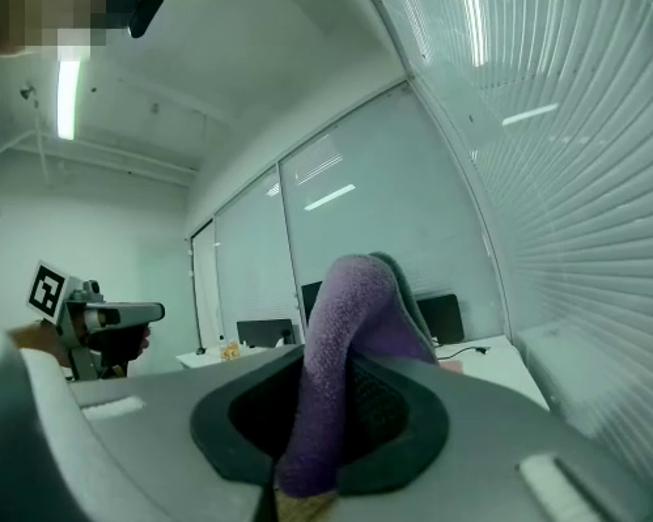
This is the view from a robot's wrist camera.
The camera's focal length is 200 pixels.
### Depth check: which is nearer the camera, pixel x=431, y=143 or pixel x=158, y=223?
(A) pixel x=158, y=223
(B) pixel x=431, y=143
(B)

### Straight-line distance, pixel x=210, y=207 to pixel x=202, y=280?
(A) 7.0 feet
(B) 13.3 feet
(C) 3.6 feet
(C)

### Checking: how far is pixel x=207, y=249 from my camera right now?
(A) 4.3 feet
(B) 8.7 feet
(B)

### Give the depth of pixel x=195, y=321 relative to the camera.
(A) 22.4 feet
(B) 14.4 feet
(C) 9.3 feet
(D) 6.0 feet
(C)

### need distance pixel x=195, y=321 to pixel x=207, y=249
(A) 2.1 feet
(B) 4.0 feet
(B)

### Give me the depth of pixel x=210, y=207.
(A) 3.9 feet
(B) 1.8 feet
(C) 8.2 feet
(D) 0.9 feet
(C)

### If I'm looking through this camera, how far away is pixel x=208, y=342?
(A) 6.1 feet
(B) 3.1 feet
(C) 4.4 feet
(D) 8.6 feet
(D)

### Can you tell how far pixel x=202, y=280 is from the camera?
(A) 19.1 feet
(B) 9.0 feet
(B)

